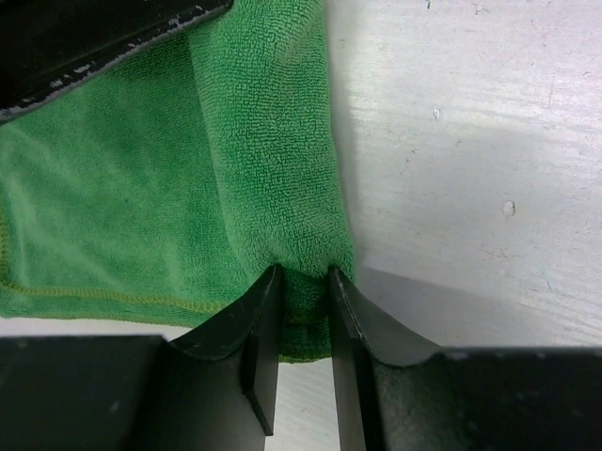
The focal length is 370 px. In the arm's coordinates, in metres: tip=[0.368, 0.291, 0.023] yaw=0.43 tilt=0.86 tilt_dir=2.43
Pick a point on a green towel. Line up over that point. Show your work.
Green towel: pixel (179, 176)
Where the gripper would land: (305, 275)
Error right in the image ≈ -0.063 m
Error up in the image ≈ 0.040 m
Image right, in the arm's axes = (cos(yaw), sin(yaw)) = (cos(0.43), sin(0.43)) = (0.909, 0.417)
Image up, in the arm's axes = (-sin(yaw), cos(yaw)) = (-0.417, 0.909)
Move = error right × image right + error up × image up = -0.063 × (0.909, 0.417) + 0.040 × (-0.417, 0.909) = (-0.074, 0.010) m
Target = tip + move = (0.368, 0.291) + (-0.074, 0.010) = (0.294, 0.301) m
Length of the move = √((-0.074)² + 0.010²) = 0.075 m
Lined up already (within 0.02 m)? 0.075 ≥ 0.02, so no
